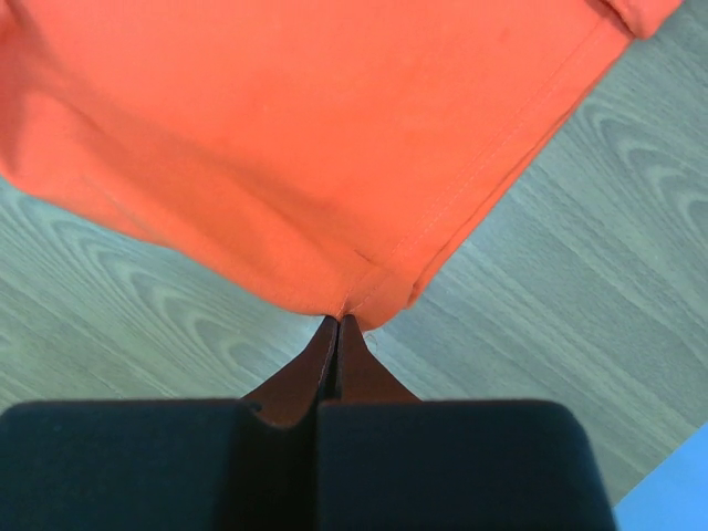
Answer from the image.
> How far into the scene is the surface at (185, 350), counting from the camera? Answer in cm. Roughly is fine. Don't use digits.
Twenty-four centimetres.
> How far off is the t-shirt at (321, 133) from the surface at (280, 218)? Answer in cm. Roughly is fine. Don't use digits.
Five centimetres.
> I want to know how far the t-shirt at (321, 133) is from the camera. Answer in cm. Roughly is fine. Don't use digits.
Twenty-one centimetres.
